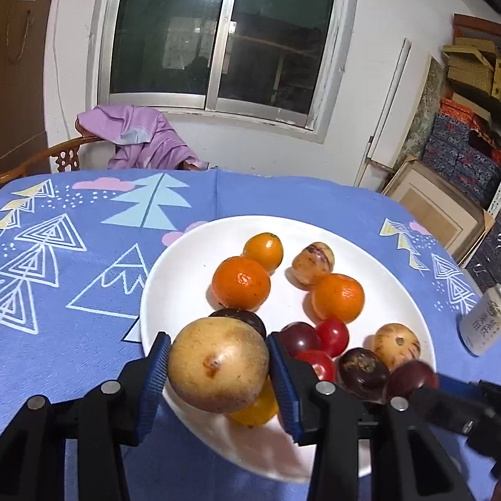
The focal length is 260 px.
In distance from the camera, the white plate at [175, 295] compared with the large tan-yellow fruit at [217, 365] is farther.
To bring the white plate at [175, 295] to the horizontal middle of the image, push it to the right.
